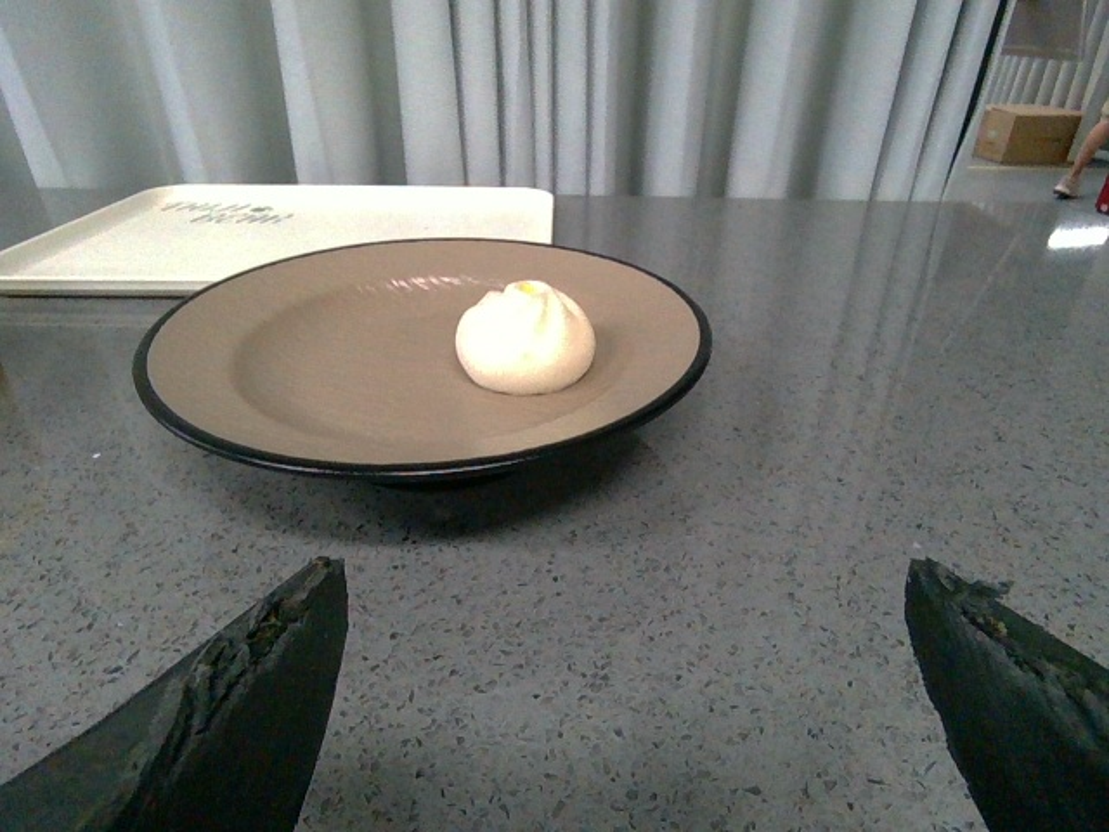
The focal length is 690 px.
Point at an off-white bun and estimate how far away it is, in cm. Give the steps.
Pixel: (525, 342)
Opposite edges: (456, 338), (593, 338)
Span in pixels = 593 - 456 = 137 px
Actual span ≈ 5.6 cm
Distance = focal length · actual span / span in pixels = 690 · 5.6 / 137 = 28.2 cm
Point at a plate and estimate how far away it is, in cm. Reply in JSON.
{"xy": [309, 363], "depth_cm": 29.9}
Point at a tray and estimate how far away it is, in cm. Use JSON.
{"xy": [179, 238], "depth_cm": 54.4}
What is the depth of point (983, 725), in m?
0.083
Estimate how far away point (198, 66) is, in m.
0.649
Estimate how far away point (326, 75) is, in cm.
64.8
